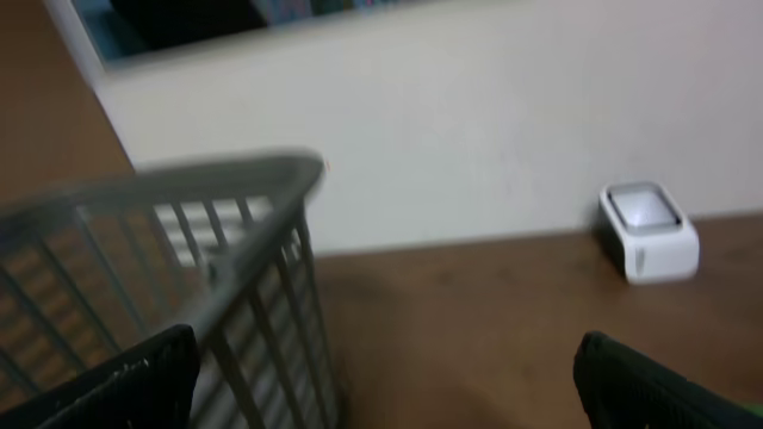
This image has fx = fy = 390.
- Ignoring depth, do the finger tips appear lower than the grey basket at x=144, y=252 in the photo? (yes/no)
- Yes.
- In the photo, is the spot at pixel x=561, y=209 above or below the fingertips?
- Above.
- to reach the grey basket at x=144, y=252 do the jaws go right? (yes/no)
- No.
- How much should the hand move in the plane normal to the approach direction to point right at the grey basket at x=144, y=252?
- Left: 246 mm and down: 136 mm.
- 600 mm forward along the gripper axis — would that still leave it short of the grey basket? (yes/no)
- No.
